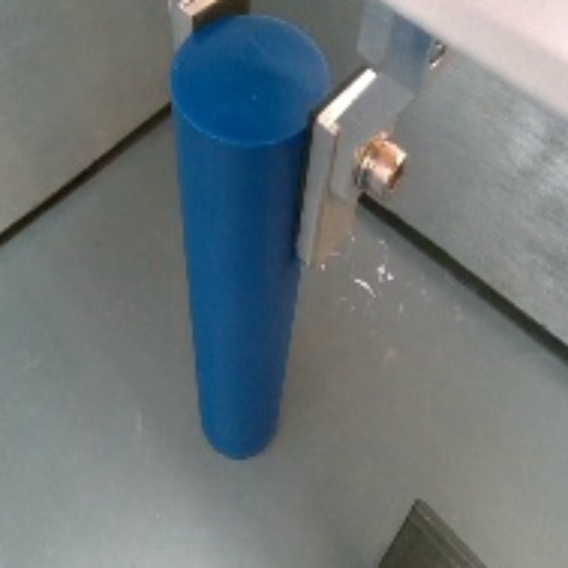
In the comparison between the spot at pixel (100, 16) and the spot at pixel (253, 527), the closer to the camera is the spot at pixel (253, 527).
The spot at pixel (76, 232) is at a depth of 28.8 cm.
The spot at pixel (46, 314) and the spot at pixel (10, 115) sit about 10.0 cm from each other.
The camera is separated from the spot at pixel (109, 386) by 24.0 cm.
In the real scene, the spot at pixel (100, 16) and the spot at pixel (253, 527) are separated by 26.5 cm, point to point.
The image puts the spot at pixel (46, 314) at a depth of 25.8 cm.
